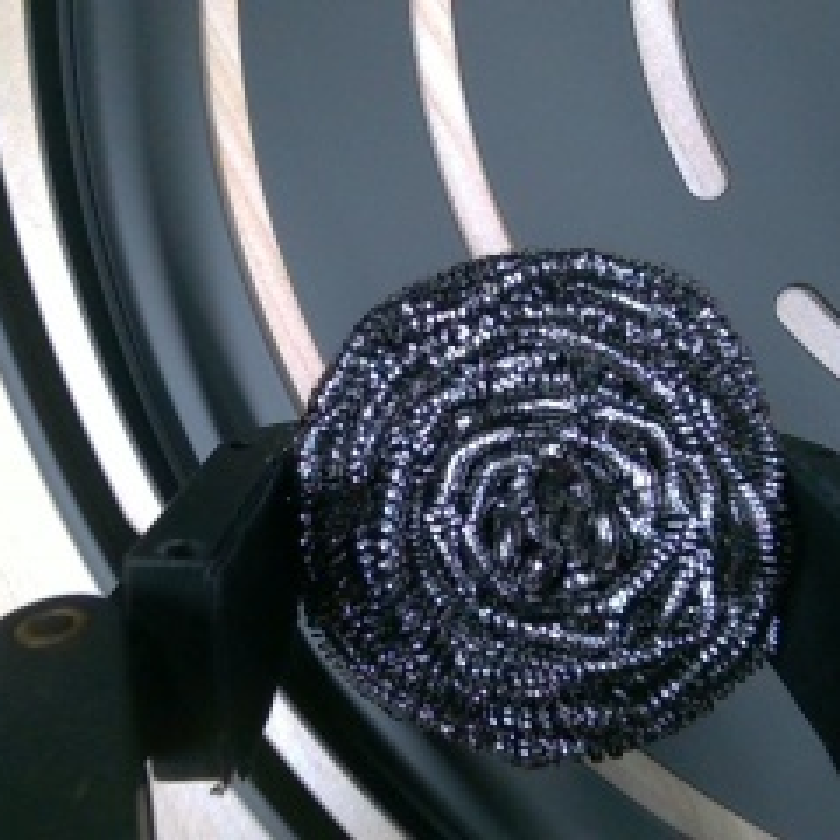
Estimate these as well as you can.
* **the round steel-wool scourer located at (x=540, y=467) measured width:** 4.5 cm
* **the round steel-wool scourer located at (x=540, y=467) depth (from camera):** 6.7 cm
